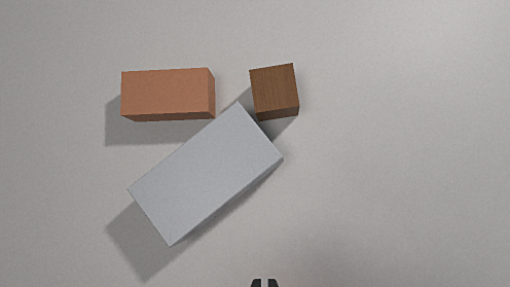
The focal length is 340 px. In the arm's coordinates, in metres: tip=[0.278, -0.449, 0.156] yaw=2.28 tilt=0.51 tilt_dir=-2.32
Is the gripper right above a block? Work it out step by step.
Block: at (168, 95)
Going straight down, the gripper lands at: (273, 244)
Gap right in the picture ≈ -0.080 m
Gap up in the picture ≈ 0.114 m
Picture right, in the arm's axes = (cos(yaw), sin(yaw)) = (cos(2.28), sin(2.28)) = (-0.651, 0.759)
Picture up, in the arm's axes = (-sin(yaw), cos(yaw)) = (-0.759, -0.651)
Move = gap right × picture right + gap up × picture up = -0.080 × (-0.651, 0.759) + 0.114 × (-0.759, -0.651) = (-0.034, -0.135) m
Goal = tip + move = (0.278, -0.449) + (-0.034, -0.135) = (0.244, -0.584) m
Length of the move = √((-0.034)² + (-0.135)²) = 0.139 m
Lined up (within 0.02 m)? 0.139 ≥ 0.02, so no
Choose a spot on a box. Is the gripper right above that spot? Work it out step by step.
Box: at (205, 175)
Going straight down, the gripper lands at: (273, 244)
Gap right in the picture ≈ -0.047 m
Gap up in the picture ≈ 0.052 m
Picture right, in the arm's axes = (cos(yaw), sin(yaw)) = (cos(2.28), sin(2.28)) = (-0.651, 0.759)
Picture up, in the arm's axes = (-sin(yaw), cos(yaw)) = (-0.759, -0.651)
Move = gap right × picture right + gap up × picture up = -0.047 × (-0.651, 0.759) + 0.052 × (-0.759, -0.651) = (-0.009, -0.070) m
Goal = tip + move = (0.278, -0.449) + (-0.009, -0.070) = (0.269, -0.519) m
Length of the move = √((-0.009)² + (-0.070)²) = 0.071 m
Lined up (within 0.02 m)? 0.071 ≥ 0.02, so no
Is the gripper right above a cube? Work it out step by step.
Cube: at (275, 92)
Going straight down, the gripper lands at: (273, 244)
Gap right in the picture ≈ 0.002 m
Gap up in the picture ≈ 0.114 m
Picture right, in the arm's axes = (cos(yaw), sin(yaw)) = (cos(2.28), sin(2.28)) = (-0.651, 0.759)
Picture up, in the arm's axes = (-sin(yaw), cos(yaw)) = (-0.759, -0.651)
Move = gap right × picture right + gap up × picture up = 0.002 × (-0.651, 0.759) + 0.114 × (-0.759, -0.651) = (-0.088, -0.073) m
Goal = tip + move = (0.278, -0.449) + (-0.088, -0.073) = (0.190, -0.522) m
Length of the move = √((-0.088)² + (-0.073)²) = 0.114 m
Lined up (within 0.02 m)? 0.114 ≥ 0.02, so no
